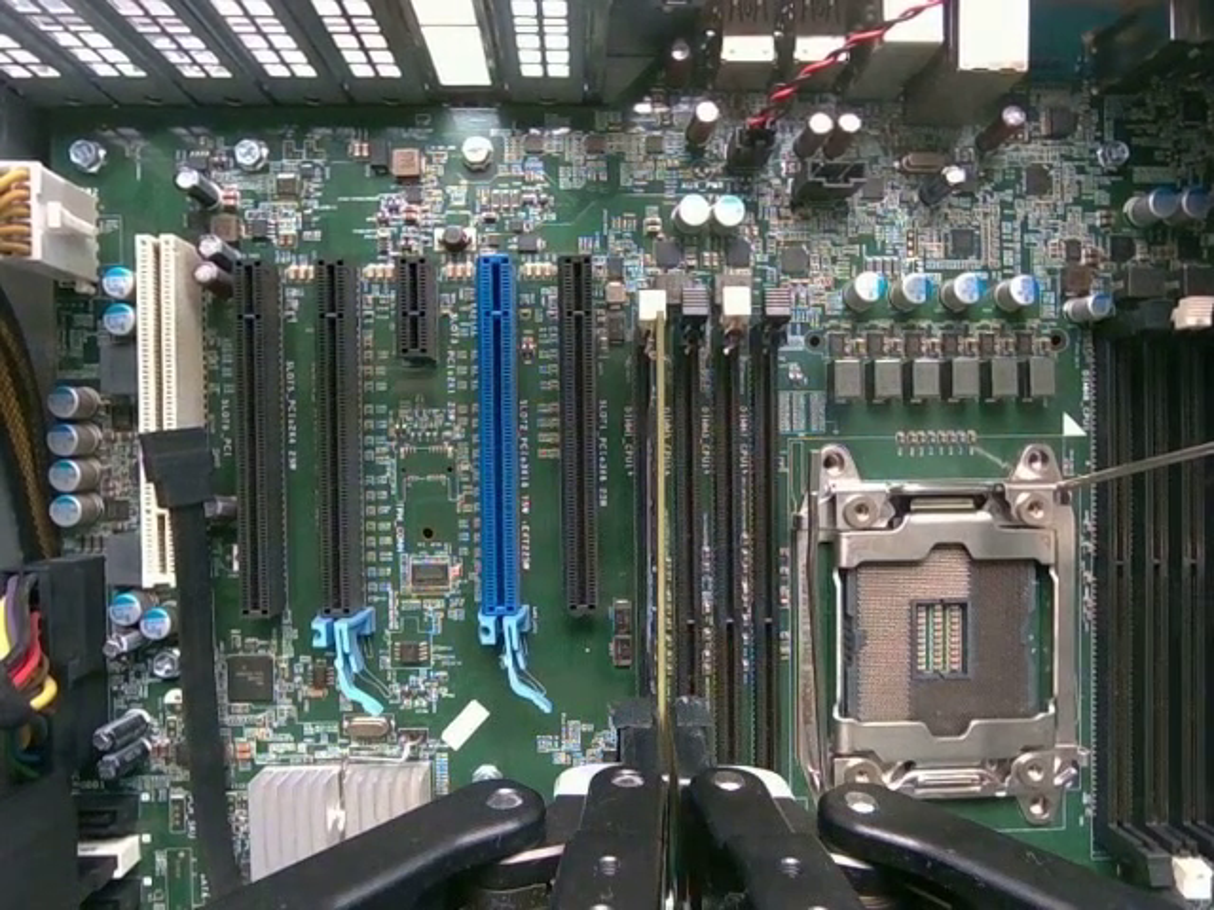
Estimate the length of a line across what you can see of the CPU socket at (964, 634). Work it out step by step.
True size ≈ 7.5 cm
Edges: (800, 637), (1074, 632)
Apparent size = sqrt((1074 - 800)^2 + (637 - 632)^2) = 274 px
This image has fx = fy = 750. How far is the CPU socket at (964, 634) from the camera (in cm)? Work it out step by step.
Depth = focal length * true size / apparent size = 750 * 7.5 / 274 = 20.5 cm
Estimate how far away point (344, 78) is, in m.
0.182
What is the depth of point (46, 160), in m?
0.193
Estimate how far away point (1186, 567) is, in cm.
20.2
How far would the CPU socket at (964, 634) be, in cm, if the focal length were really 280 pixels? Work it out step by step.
Depth = focal length * true size / apparent size = 280 * 7.5 / 274 = 7.7 cm
